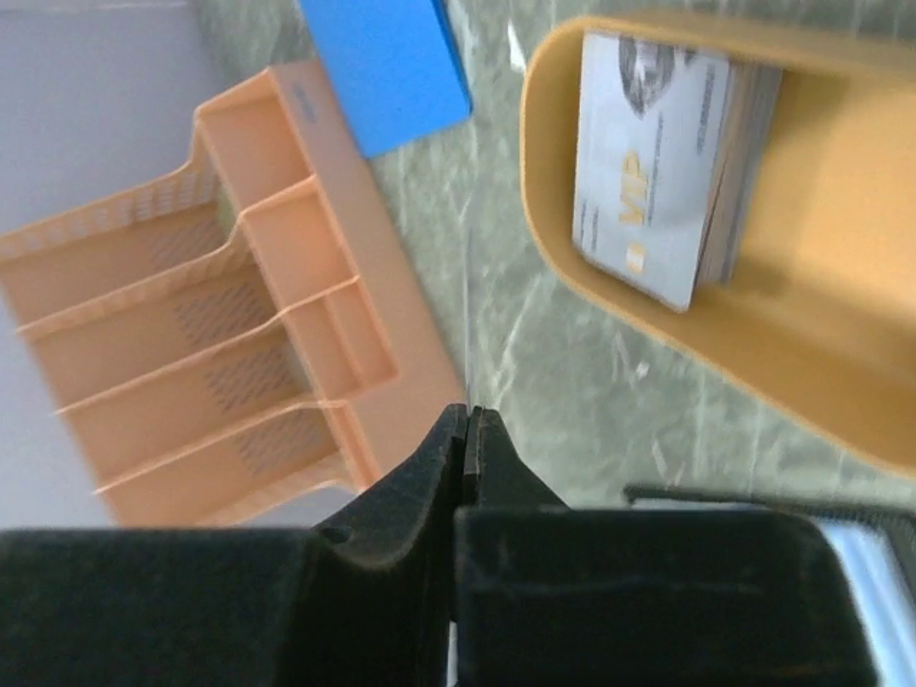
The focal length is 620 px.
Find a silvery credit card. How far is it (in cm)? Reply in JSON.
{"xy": [654, 86], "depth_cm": 19.6}
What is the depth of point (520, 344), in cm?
39.3
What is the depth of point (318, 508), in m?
0.748
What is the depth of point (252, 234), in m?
0.479
